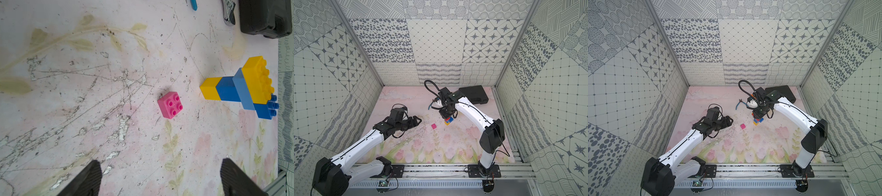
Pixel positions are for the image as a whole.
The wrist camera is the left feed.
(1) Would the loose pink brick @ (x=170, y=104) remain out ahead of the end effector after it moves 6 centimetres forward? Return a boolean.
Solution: true
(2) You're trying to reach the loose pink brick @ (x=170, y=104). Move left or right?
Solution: right
